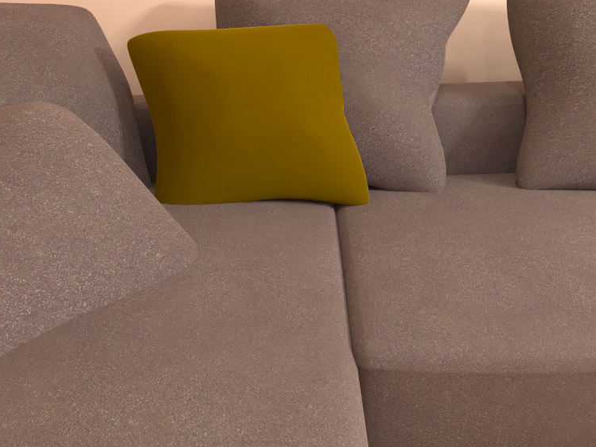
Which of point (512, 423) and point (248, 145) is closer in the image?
point (512, 423)

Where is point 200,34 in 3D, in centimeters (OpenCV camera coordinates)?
(-25, -50, 183)

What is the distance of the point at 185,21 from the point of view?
2.38 meters

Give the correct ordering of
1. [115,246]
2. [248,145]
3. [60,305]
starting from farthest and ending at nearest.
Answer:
[248,145] > [115,246] > [60,305]

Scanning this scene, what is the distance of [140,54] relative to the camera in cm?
184

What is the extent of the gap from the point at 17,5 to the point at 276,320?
127 cm

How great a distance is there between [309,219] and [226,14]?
2.49 ft

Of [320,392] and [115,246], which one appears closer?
[320,392]

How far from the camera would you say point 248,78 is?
1766 mm

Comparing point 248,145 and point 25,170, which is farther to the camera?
point 248,145

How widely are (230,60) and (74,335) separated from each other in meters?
0.88

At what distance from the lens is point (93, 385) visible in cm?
103

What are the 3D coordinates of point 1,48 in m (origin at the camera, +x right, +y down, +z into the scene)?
(-0.72, -0.43, 1.69)

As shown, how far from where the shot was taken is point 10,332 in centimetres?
112

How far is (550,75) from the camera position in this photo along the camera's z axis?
1869mm

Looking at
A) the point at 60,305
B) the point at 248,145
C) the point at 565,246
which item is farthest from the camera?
the point at 248,145

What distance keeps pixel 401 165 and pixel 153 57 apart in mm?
710

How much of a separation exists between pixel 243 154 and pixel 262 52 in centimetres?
28

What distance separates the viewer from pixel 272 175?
1771 mm

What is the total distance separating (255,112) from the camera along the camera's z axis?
175 cm

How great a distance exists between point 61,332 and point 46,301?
0.06 m

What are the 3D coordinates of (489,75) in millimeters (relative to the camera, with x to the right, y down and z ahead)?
(657, -507, 2439)

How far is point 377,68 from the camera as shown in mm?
1881
